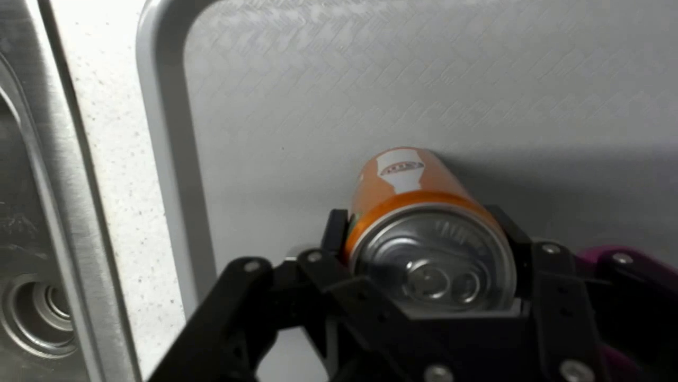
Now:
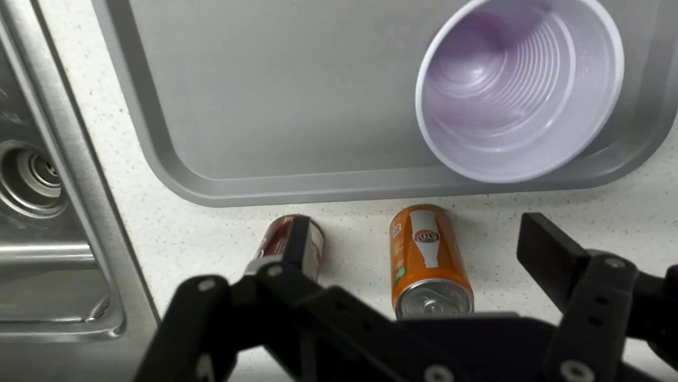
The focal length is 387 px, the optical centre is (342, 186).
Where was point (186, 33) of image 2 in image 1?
[266, 231]
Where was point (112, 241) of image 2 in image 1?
out of view
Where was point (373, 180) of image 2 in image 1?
out of view
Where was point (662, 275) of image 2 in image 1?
out of view
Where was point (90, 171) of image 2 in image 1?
[123, 363]
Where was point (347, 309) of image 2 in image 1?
on the gripper
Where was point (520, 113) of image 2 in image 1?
out of view
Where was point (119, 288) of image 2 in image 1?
out of view
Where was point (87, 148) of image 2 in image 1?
[123, 338]
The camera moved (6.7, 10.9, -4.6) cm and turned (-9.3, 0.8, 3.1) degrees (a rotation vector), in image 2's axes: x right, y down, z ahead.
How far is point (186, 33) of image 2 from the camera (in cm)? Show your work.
In image 1: (266, 231)
Lens distortion: small
Without the rotation = (266, 231) rotated by (9.3, -0.8, -3.1) degrees = (262, 172)
Shift in y = 172 - 33 = 139 px
Pixels from centre = 172 - 186 = -14 px
Depth = (focal length * move down - pixels from centre * move ahead) / shift = (387 * 10.9 - (-14) * (-4.6)) / 139 = (4218.3 - 64.4) / 139 = 4153.9 / 139 = 29.9 cm
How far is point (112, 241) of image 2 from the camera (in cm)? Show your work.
In image 1: out of view, so can't triangulate
Depth ~ 39.2 cm
